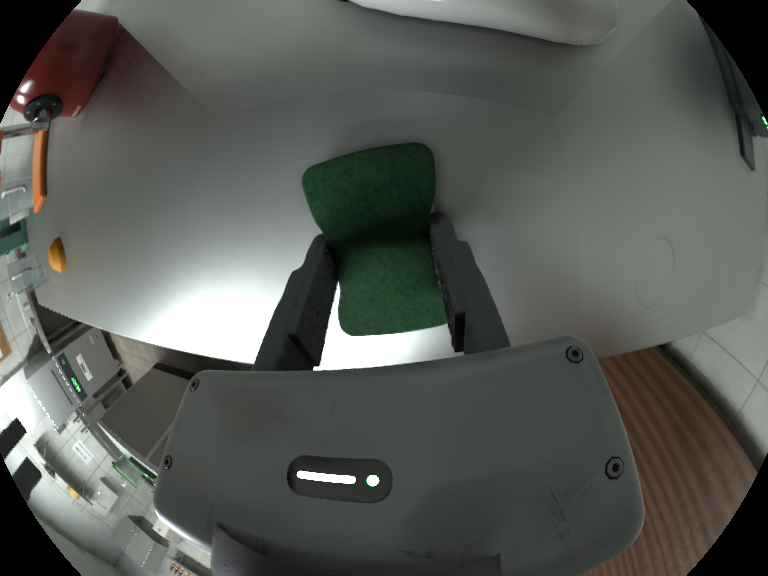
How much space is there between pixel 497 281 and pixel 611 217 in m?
0.107

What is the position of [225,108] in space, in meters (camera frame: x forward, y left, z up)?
(0.122, 0.113, 0.128)

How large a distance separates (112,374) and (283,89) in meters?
3.562

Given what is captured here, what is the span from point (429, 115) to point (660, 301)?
0.903ft

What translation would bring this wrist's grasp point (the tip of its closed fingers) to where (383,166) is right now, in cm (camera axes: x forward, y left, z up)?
(-3.7, -0.1, 2.2)

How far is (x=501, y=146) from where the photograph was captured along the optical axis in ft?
0.400

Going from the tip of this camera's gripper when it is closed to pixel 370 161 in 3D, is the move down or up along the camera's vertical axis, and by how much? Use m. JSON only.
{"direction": "up", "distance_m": 0.025}

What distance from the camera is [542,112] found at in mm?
109

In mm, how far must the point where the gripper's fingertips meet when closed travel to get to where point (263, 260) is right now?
87

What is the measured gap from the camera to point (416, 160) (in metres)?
0.103

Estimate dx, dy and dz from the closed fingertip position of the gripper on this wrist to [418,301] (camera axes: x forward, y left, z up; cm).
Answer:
(-1.4, -1.9, -4.0)

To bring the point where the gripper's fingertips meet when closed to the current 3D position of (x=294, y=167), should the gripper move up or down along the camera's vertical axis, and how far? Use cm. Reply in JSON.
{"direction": "up", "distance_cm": 4.2}

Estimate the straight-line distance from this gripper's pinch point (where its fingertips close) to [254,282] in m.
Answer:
0.102

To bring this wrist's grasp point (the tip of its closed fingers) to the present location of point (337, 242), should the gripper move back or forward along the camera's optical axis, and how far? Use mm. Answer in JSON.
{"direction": "back", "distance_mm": 21}

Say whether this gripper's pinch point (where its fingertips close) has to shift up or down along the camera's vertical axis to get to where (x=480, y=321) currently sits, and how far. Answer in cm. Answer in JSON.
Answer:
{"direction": "down", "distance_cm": 4.2}

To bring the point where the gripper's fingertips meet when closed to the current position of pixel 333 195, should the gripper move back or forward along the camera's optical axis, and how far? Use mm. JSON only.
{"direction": "back", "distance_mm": 30}

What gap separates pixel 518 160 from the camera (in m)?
0.123

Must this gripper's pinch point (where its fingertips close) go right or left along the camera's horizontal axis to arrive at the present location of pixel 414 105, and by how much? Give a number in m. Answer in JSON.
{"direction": "right", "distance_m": 0.019}

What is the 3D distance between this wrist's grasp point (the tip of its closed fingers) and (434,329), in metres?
0.076

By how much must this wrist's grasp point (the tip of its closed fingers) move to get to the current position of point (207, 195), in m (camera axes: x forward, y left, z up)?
(0.004, 0.131, 0.036)
